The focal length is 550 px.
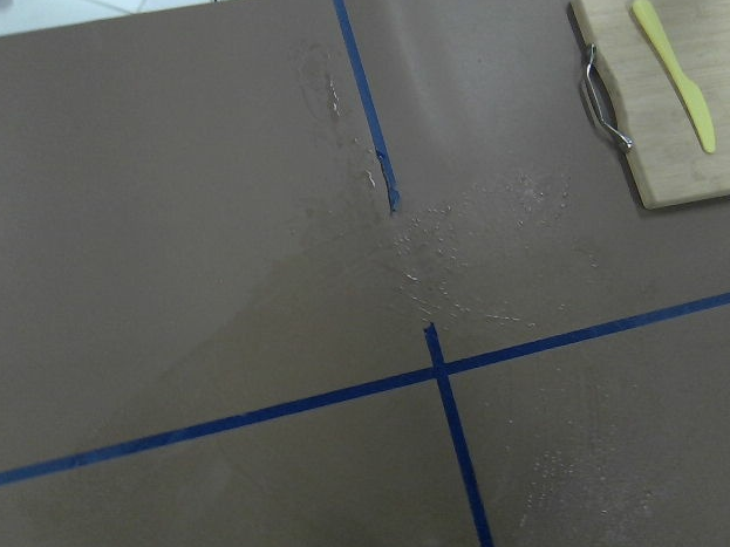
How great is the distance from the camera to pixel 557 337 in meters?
0.473

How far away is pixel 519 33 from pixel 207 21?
30.7cm

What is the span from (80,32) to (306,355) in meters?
0.371

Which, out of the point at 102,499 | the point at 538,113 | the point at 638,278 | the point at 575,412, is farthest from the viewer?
the point at 538,113

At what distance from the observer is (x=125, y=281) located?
1.497 feet

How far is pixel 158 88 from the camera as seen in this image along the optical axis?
1.650 ft

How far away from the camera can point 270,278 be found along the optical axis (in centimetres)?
46.7

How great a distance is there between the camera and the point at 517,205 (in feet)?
1.648

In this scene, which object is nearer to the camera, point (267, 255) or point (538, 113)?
point (267, 255)

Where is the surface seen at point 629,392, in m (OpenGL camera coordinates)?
(0.227, -0.103, -0.466)

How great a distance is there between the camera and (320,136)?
50.4cm

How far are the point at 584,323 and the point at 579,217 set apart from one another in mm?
100

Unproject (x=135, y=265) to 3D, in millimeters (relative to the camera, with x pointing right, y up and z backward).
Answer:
(-194, 7, -460)

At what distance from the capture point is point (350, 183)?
0.495 metres

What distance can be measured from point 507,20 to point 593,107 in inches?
4.88

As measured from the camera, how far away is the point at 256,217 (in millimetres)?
479

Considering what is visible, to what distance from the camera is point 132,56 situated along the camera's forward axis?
50.9cm

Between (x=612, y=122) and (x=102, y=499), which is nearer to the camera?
(x=102, y=499)

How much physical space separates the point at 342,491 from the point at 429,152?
306mm

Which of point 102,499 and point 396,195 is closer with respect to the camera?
point 102,499

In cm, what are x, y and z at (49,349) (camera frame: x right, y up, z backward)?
(-25.4, -6.1, -43.7)

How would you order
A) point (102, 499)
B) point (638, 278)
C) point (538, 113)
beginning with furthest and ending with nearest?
point (538, 113) > point (638, 278) > point (102, 499)

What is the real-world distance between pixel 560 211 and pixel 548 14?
8.46 inches
